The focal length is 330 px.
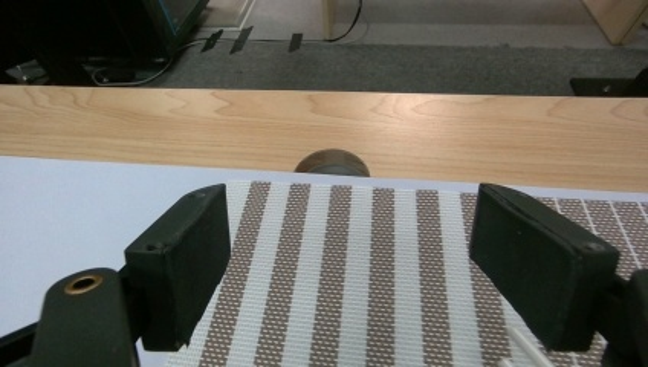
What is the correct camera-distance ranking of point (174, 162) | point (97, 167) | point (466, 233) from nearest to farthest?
point (466, 233)
point (97, 167)
point (174, 162)

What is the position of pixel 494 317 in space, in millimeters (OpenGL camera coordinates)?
(72, -56, -138)

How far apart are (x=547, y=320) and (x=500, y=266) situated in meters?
0.016

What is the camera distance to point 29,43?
3.982 feet

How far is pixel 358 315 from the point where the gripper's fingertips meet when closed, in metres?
0.059

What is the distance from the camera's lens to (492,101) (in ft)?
0.797

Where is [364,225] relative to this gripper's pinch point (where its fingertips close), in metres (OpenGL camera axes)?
(0.012, -0.015, -0.055)

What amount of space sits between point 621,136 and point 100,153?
0.358 meters

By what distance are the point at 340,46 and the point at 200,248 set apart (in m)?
1.490

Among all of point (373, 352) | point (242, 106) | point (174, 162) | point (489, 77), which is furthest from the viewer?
point (489, 77)

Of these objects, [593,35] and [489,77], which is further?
[593,35]

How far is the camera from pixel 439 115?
0.784 ft

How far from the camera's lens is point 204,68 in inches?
55.78

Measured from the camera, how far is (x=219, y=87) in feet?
4.373

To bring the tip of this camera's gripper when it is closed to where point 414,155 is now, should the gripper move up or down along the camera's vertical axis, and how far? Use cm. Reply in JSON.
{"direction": "up", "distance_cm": 2.5}

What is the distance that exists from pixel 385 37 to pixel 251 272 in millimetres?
1495

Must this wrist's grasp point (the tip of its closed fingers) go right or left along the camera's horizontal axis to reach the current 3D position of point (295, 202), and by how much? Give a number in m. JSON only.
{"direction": "left", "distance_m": 0.024}

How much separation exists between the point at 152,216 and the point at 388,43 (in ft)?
4.726

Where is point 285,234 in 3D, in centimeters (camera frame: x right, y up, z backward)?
(-1.9, -2.6, -16.8)

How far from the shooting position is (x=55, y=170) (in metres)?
0.206

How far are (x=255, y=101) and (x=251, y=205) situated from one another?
114 millimetres

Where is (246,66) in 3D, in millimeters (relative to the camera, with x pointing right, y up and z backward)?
(-322, 492, -1399)

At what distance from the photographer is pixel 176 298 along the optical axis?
0.066 meters

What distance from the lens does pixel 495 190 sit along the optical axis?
0.281 ft

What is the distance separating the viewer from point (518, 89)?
1214mm

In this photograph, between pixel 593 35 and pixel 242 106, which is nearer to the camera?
pixel 242 106

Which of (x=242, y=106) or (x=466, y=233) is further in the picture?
(x=242, y=106)
